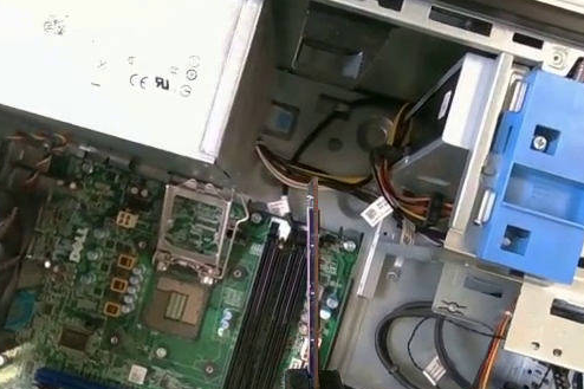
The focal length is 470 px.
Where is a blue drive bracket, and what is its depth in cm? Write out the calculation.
Position in the image: (546, 177)
Edges: (515, 269), (570, 81)
Size in pixels = √((570 - 515)² + (269 - 81)²) = 196 px
Actual size ≈ 8.1 cm
Distance = focal length · actual size / size in pixels = 470 · 8.1 / 196 = 19.4 cm
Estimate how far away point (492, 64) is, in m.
0.200
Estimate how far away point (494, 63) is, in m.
0.200
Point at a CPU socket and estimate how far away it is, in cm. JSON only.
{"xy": [193, 229], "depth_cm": 34.7}
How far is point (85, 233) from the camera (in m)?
0.349
